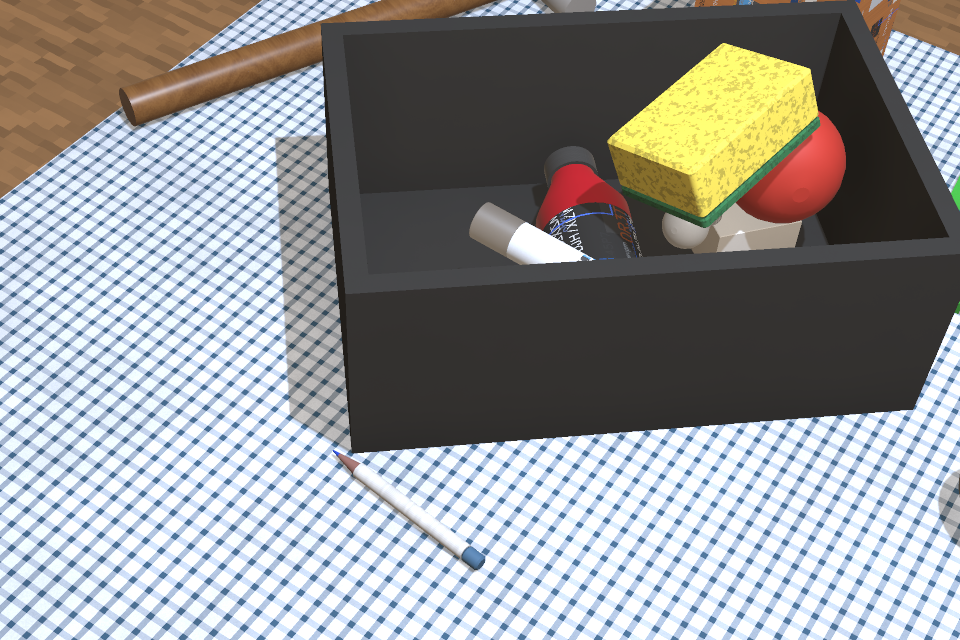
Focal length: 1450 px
between the pen at pixel (414,512) and point (367,238) which is further from camera
Answer in a sentence. Answer: The farther one is point (367,238).
between the sponge at pixel (715,133) and point (597,127) which is further from camera
Answer in a sentence. Answer: The farther one is point (597,127).
Check: point (228,373) nearer than 100 centimetres to camera? (Y/N) Answer: Y.
Are the camera and point (197,302) more than 60 centimetres apart? (Y/N) Answer: Y.
For this image, determine the depth of the battery at pixel (519,238). Round it. Tell me briefly. Answer: About 74 centimetres.
What is the distance between the camera and point (802,406)? Round it. Answer in a sentence. Answer: It's roughly 76 centimetres from the lens.
I'd like the distance from the camera to point (144,451). Round it. Answer in a sentence. Answer: It's roughly 74 centimetres from the lens.
Find the real distance, not the image one, between the battery at pixel (519,238) and the sponge at pixel (715,133). Round it. Tell me briefly. Answer: Around 11 centimetres, point to point.
